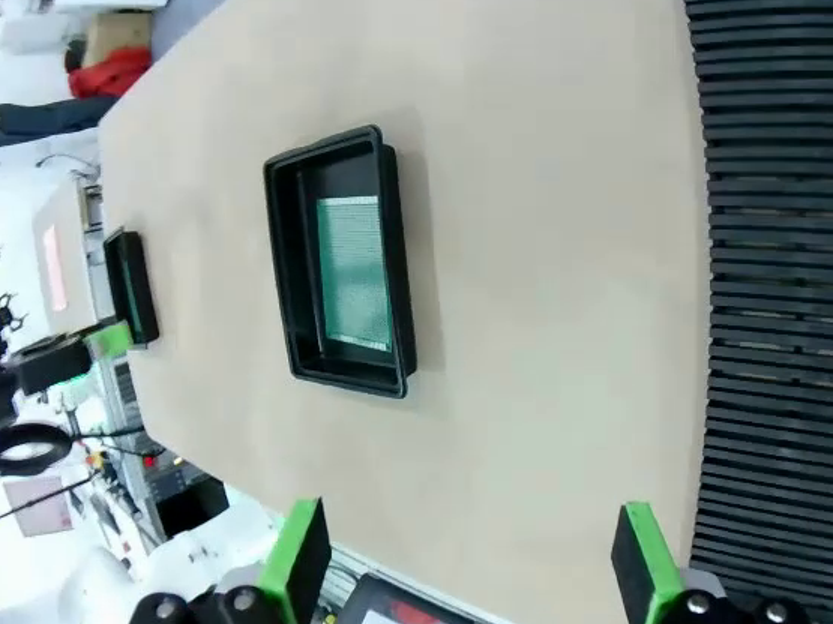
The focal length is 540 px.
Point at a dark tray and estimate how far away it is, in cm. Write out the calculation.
Position in the image: (332, 191)
Endpoints: (327, 139), (353, 389)
Apparent span = √((353 − 327)² + (389 − 139)²) = 251 px
Actual span ≈ 19.1 cm
Distance = focal length × actual span ÷ apparent span = 540 × 19.1 ÷ 251 = 41.1 cm
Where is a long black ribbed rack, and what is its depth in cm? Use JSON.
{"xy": [821, 83], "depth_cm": 17.4}
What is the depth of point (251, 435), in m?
0.606
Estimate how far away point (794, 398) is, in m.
0.223
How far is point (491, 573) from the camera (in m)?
0.415
